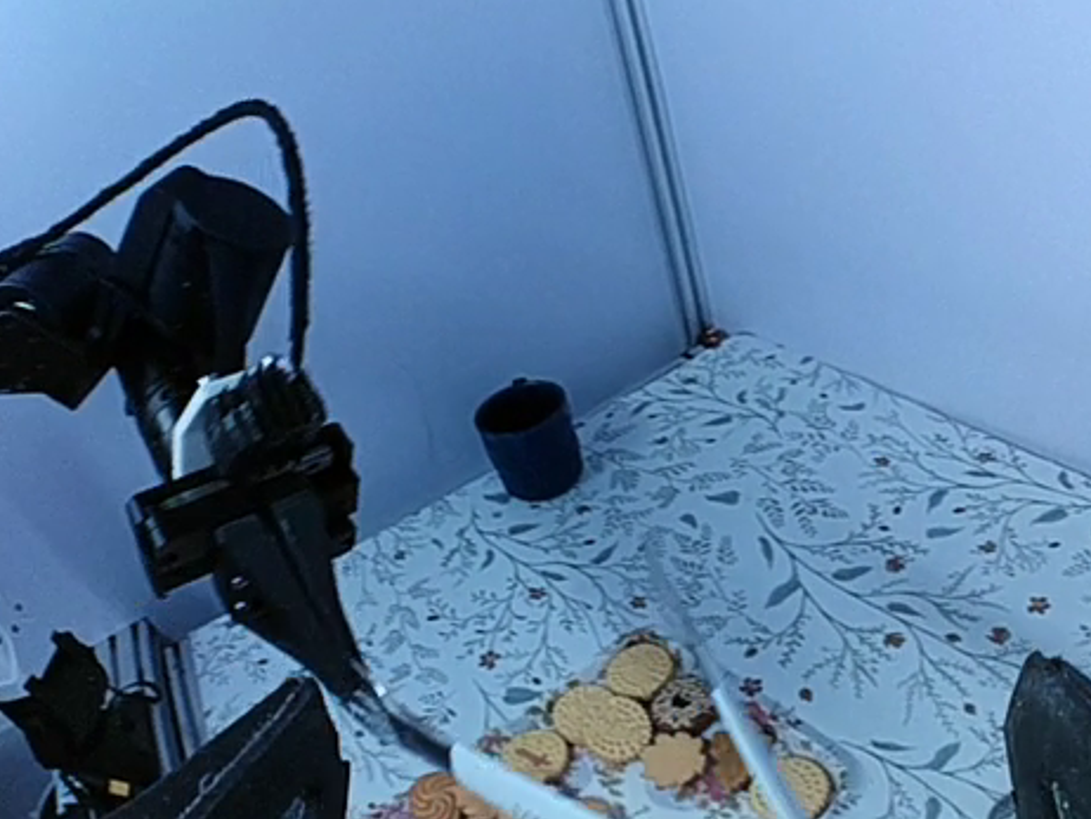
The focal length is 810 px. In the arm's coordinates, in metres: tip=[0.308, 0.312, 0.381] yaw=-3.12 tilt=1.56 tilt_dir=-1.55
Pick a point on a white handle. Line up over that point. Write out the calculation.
White handle: at (539, 808)
Spot straight below the gripper: below the image
Offset right in the image ≈ -0.059 m
Offset up in the image ≈ 0.048 m
Image right, in the arm's axes = (cos(yaw), sin(yaw)) = (cos(-3.12), sin(-3.12)) = (-1.000, -0.022)
Image up, in the arm's axes = (-sin(yaw), cos(yaw)) = (0.022, -1.000)
Move = offset right × image right + offset up × image up = -0.059 × (-1.000, -0.022) + 0.048 × (0.022, -1.000) = (0.060, -0.047) m
New position = tip + move = (0.308, 0.312) + (0.060, -0.047) = (0.368, 0.265) m
Distance to move = √(0.060² + (-0.047)²) = 0.076 m
Lined up before the move (within 0.02 m)? 0.076 ≥ 0.02, so no
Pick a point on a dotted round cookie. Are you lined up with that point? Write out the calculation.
Dotted round cookie: at (681, 706)
Spot straight below the gripper: below the image
Offset right in the image ≈ -0.069 m
Offset up in the image ≈ 0.265 m
Image right, in the arm's axes = (cos(yaw), sin(yaw)) = (cos(-3.12), sin(-3.12)) = (-1.000, -0.022)
Image up, in the arm's axes = (-sin(yaw), cos(yaw)) = (0.022, -1.000)
Move = offset right × image right + offset up × image up = -0.069 × (-1.000, -0.022) + 0.265 × (0.022, -1.000) = (0.075, -0.263) m
New position = tip + move = (0.308, 0.312) + (0.075, -0.263) = (0.383, 0.049) m
Distance to move = √(0.075² + (-0.263)²) = 0.273 m
Lined up (within 0.02 m)? 0.273 ≥ 0.02, so no
